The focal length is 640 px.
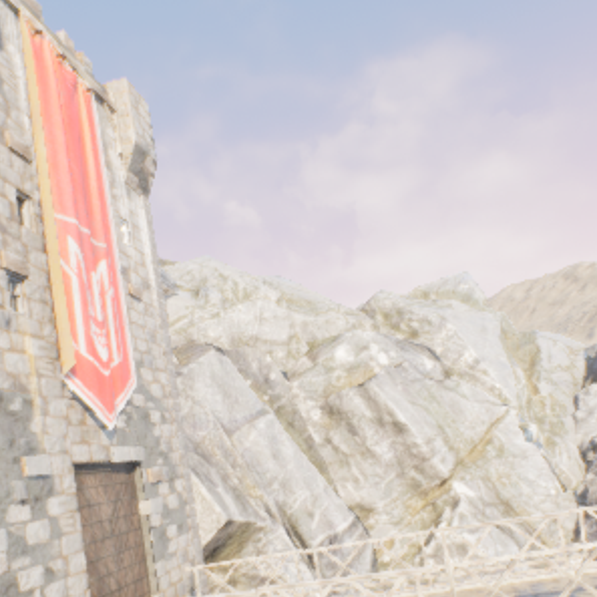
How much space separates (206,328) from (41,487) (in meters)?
15.8

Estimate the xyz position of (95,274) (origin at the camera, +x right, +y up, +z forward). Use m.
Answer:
(-4.57, 0.44, 14.81)

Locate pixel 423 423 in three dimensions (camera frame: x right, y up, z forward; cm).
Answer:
(537, -546, 2708)

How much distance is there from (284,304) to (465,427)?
33.1 ft

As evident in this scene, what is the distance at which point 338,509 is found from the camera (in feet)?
77.1

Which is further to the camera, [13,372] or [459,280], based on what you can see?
[459,280]

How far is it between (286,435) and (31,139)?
14.3m

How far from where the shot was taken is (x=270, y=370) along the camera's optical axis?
27.9 meters

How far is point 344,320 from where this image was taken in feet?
106

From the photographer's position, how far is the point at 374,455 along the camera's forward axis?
85.9ft

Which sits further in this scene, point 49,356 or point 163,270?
point 163,270

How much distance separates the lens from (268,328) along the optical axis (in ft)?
94.9

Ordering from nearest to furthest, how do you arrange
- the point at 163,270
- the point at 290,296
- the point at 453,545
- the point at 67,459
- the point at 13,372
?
1. the point at 13,372
2. the point at 67,459
3. the point at 453,545
4. the point at 163,270
5. the point at 290,296

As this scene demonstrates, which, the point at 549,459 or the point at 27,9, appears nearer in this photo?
the point at 27,9

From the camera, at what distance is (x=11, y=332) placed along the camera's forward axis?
456 inches

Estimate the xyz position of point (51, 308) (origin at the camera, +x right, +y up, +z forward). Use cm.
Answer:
(-497, -28, 1311)

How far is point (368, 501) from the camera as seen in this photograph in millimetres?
24978

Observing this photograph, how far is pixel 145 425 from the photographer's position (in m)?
16.0

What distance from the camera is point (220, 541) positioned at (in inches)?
739

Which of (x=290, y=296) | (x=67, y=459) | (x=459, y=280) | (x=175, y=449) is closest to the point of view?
(x=67, y=459)

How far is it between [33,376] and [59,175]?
4797 mm

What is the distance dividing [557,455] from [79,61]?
77.6 feet

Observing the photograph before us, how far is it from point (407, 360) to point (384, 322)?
190 inches
